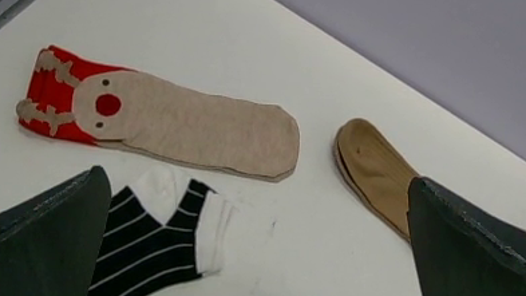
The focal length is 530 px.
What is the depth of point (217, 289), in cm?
41.8
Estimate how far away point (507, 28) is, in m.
0.55
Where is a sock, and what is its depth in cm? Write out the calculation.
Location: (82, 101)
Edge pixels: (30, 85), (296, 157)
Span in pixels = √((296 - 30)² + (157 - 85)²) = 276 px
Real span ≈ 24.1 cm
Depth = focal length · real span / span in pixels = 530 · 24.1 / 276 = 46.3 cm
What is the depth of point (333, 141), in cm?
53.1
